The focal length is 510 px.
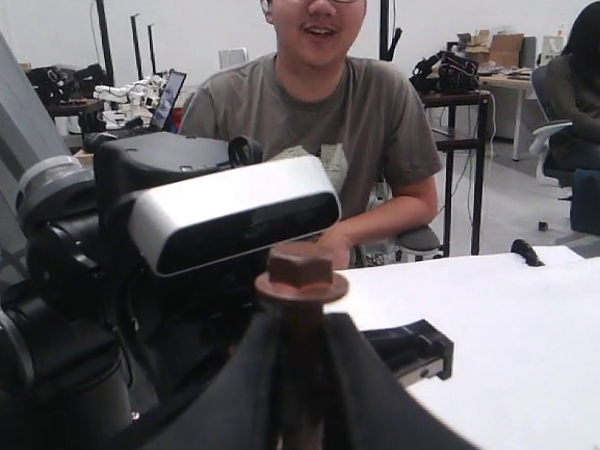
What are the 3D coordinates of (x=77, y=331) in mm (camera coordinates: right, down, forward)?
(-150, 71, 348)

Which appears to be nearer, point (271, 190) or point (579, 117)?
point (271, 190)

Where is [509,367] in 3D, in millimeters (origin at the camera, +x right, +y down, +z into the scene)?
(211, 144, 522)

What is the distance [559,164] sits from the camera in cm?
255.3

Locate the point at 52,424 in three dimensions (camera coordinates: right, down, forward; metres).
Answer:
(-0.169, 0.136, 0.356)

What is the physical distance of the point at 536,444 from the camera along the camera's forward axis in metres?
0.425

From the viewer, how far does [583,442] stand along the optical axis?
42.4 cm

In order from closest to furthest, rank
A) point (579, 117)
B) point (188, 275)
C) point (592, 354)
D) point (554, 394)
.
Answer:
point (188, 275) < point (554, 394) < point (592, 354) < point (579, 117)

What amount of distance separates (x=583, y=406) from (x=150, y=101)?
96.12 inches

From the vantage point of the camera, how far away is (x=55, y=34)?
12.491ft

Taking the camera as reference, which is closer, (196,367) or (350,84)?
(196,367)

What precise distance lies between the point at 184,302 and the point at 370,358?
0.128 meters

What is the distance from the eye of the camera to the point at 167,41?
395.0cm

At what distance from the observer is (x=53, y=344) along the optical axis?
0.336 meters

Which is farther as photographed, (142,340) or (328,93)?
(328,93)

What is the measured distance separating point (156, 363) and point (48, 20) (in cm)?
431.1

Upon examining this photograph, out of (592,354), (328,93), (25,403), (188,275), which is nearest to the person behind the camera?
(188,275)

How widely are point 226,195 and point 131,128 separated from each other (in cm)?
232.6

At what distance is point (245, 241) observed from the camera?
18.2cm

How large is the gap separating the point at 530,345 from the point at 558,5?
436.6 cm

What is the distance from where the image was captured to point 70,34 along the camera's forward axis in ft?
12.537

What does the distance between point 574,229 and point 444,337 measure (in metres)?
2.488

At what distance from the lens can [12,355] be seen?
32.3 cm
